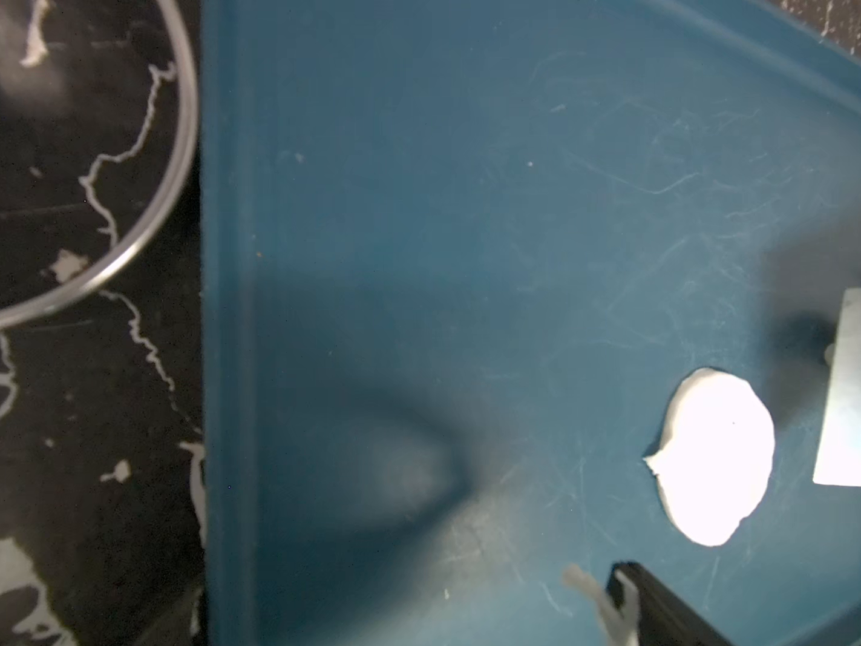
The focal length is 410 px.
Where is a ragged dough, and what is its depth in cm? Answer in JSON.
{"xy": [712, 460], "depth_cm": 15.7}
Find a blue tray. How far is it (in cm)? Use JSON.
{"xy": [530, 205], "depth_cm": 12.4}
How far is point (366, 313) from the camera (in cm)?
10.5
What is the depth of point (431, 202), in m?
0.11
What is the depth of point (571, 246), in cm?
13.0
